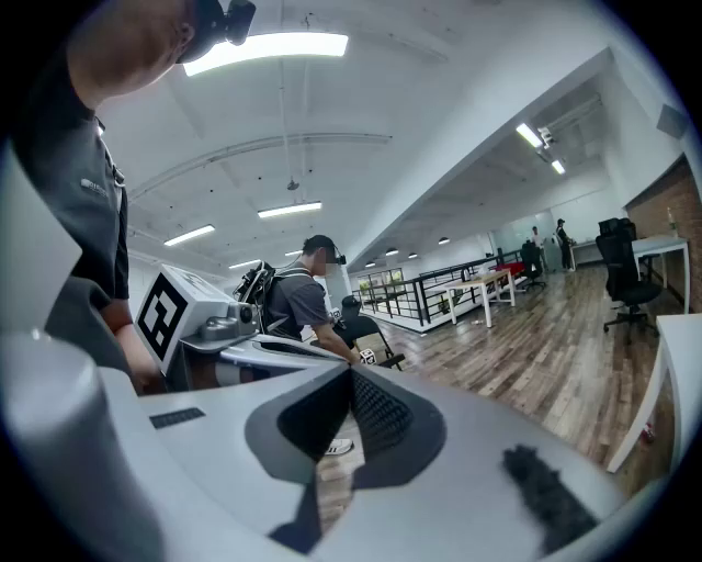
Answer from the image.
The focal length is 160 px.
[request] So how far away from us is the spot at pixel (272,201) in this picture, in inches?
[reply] 135.5 inches.
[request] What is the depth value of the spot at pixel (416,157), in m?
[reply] 1.864 metres.
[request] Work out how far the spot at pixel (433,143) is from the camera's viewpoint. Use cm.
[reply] 152.4 centimetres.
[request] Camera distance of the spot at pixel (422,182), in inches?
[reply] 75.4 inches.
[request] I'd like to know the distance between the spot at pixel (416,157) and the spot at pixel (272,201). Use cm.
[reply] 318.6 centimetres.
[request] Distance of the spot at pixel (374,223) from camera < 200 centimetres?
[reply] No.
